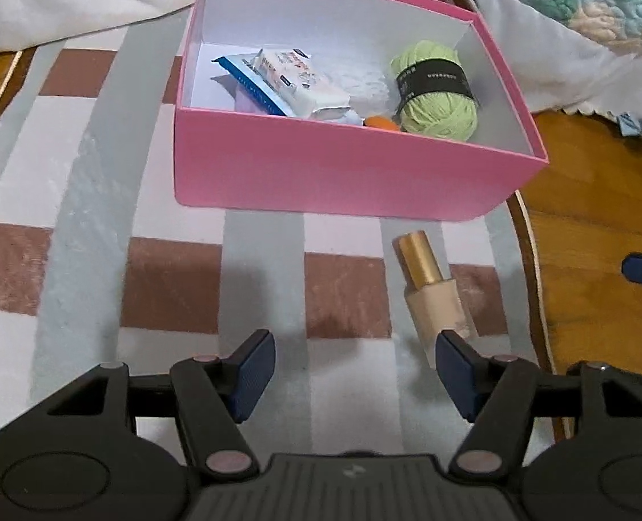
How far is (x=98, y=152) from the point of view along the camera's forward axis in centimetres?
31.0

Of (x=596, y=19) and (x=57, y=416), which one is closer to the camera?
(x=57, y=416)

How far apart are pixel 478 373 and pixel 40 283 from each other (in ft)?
0.94

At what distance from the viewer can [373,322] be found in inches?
12.70

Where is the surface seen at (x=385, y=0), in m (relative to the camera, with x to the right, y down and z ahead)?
(0.059, -0.253, 0.357)

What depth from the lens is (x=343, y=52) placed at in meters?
0.42

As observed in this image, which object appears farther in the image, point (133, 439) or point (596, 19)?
point (596, 19)

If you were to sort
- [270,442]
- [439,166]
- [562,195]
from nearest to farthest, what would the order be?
[270,442] < [439,166] < [562,195]

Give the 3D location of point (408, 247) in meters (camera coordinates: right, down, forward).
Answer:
(0.069, -0.010, 0.336)

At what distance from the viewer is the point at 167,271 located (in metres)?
0.29

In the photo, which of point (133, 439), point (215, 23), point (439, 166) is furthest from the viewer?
point (215, 23)

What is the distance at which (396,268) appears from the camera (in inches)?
13.74

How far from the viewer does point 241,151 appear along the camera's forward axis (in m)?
0.26

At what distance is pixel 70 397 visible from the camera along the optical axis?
0.08 metres

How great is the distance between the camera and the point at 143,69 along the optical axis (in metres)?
0.35

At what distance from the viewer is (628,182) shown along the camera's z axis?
55.3 centimetres

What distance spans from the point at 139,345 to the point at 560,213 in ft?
1.53

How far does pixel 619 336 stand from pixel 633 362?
0.04 meters

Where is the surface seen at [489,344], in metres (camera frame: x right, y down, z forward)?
(0.145, 0.075, 0.345)

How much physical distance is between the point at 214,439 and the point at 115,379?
33 millimetres

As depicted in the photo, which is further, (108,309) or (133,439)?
(108,309)

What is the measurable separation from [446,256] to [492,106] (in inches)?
6.01

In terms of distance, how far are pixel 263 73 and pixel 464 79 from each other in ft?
0.65
